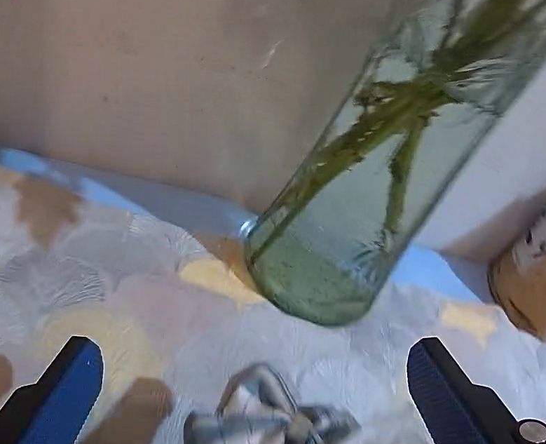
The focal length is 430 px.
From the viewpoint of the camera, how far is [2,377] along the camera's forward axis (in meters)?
0.147

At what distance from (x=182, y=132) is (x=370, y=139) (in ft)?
0.385

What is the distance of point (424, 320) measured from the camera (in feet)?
0.940

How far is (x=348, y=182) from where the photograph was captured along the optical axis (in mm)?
235

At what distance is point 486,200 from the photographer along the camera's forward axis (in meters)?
0.335

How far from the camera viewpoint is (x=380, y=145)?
0.217 m

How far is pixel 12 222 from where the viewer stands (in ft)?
0.661

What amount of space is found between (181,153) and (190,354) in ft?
0.435

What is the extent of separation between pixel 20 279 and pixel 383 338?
21.1 centimetres

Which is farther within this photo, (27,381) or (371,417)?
(371,417)

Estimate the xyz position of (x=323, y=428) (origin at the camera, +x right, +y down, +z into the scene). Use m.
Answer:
(0.025, 0.098, 0.188)

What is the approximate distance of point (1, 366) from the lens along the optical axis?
150mm

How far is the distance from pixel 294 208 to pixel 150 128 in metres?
0.102

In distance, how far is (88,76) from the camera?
0.226 meters

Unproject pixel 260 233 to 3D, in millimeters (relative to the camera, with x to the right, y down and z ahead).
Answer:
(-8, 7, 262)

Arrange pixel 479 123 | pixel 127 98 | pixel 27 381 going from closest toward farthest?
pixel 27 381, pixel 479 123, pixel 127 98

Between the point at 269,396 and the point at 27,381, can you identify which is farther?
the point at 269,396
